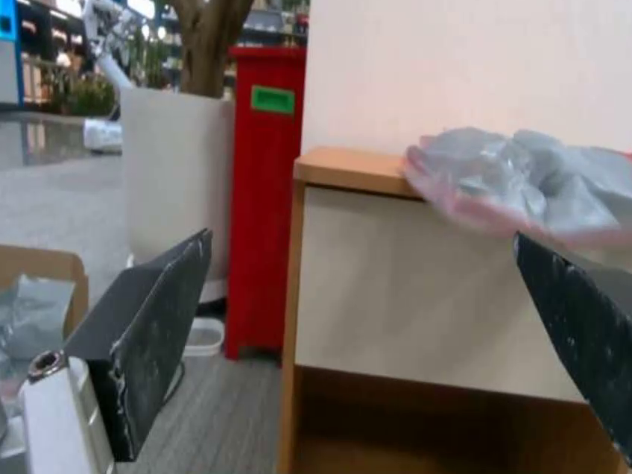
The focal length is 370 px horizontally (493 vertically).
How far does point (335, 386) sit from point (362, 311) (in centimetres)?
38.7

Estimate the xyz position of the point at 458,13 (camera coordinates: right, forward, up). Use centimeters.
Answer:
(25.4, 63.4, 29.8)

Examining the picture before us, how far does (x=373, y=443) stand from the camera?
24.51 inches

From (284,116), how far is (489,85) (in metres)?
0.422

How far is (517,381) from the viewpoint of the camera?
374 millimetres

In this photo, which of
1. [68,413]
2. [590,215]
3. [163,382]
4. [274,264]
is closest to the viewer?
[68,413]

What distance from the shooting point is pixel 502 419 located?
2.173ft

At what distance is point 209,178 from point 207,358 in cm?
34.2

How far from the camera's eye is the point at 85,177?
104.56 inches

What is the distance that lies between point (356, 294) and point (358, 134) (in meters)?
0.369

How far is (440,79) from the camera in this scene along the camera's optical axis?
654mm

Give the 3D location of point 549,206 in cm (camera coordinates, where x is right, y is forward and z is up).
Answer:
(21.4, 32.5, 2.1)

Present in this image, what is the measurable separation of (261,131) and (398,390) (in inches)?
19.95

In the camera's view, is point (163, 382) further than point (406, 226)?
No

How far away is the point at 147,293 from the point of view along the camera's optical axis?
3.41 inches

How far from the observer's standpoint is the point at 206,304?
1080 millimetres

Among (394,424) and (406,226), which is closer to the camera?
(406,226)

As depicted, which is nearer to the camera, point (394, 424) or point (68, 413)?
point (68, 413)

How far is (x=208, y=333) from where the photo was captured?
101.7 centimetres

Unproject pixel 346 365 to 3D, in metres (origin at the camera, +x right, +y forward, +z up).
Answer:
(0.032, 0.381, -0.101)

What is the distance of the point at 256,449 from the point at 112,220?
4.919 ft

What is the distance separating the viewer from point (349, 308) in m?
0.365

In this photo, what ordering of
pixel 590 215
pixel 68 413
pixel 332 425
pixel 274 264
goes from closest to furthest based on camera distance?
pixel 68 413 < pixel 590 215 < pixel 332 425 < pixel 274 264
